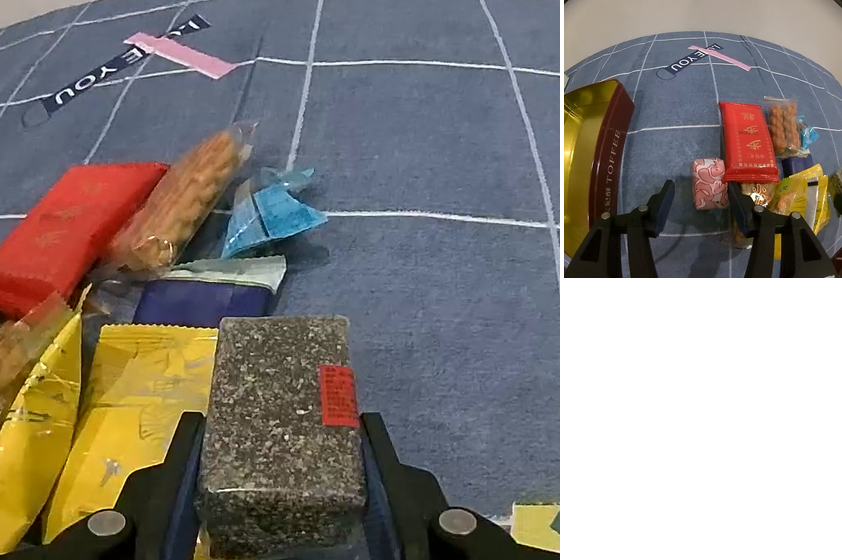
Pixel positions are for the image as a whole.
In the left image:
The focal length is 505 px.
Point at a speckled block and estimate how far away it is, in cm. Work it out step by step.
Position in the image: (283, 438)
Edge pixels: (202, 442), (359, 436)
Size in pixels = √((359 - 202)² + (442 - 436)²) = 157 px
Real size ≈ 3.3 cm
Distance = focal length · real size / size in pixels = 505 · 3.3 / 157 = 10.6 cm
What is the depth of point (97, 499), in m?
0.13
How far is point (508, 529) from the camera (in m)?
0.14
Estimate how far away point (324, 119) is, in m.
0.26
